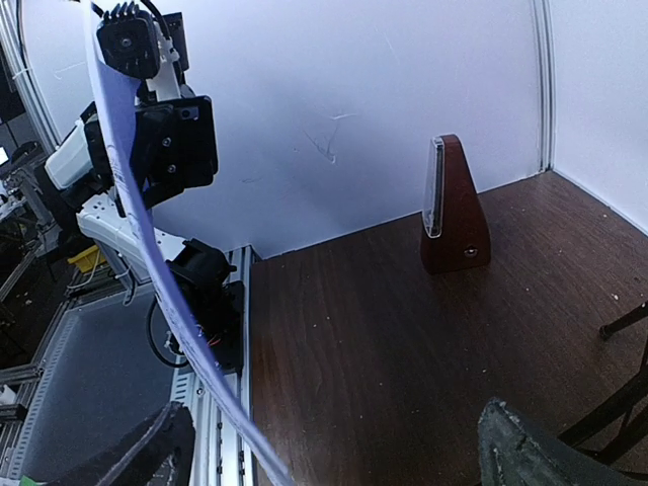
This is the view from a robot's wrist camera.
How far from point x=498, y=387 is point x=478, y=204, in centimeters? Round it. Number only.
25
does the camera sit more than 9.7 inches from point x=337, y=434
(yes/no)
yes
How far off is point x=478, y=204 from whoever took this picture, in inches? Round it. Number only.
18
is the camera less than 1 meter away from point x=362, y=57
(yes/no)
yes
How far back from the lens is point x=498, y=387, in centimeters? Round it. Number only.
34
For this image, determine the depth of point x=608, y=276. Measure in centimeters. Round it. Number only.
40
